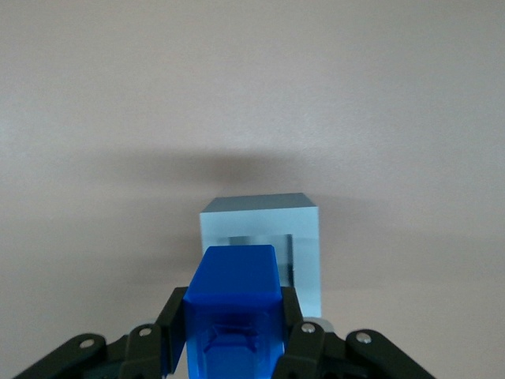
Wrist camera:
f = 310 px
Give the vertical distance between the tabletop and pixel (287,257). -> 2.8in
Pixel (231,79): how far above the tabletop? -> 0.0in
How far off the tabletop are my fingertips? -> 6.2in
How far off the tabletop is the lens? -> 12.0in
